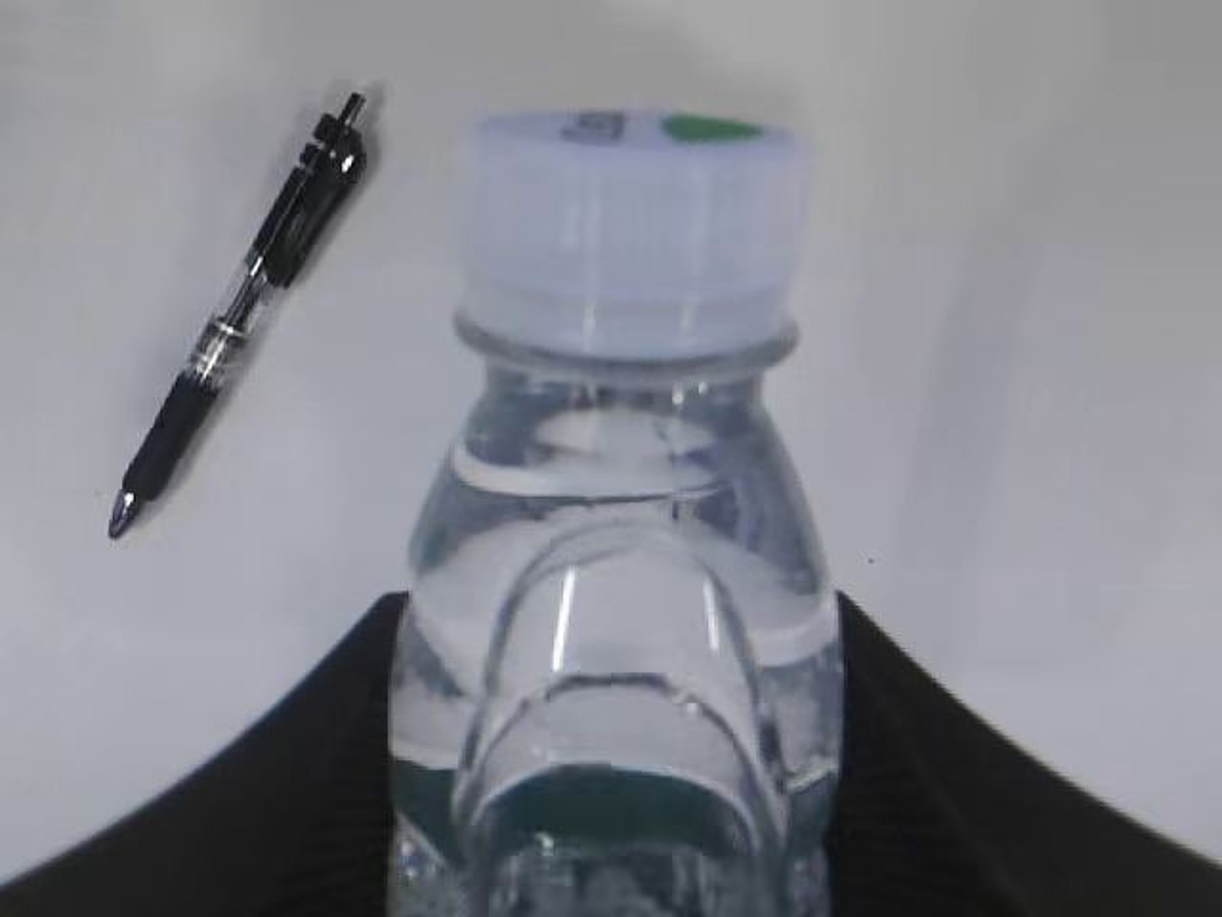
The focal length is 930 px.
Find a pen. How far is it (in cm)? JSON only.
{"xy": [329, 170], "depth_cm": 26.0}
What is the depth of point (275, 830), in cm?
7.0
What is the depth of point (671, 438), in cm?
28.5
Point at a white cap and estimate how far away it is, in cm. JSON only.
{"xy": [631, 234], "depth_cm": 27.5}
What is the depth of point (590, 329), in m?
0.28
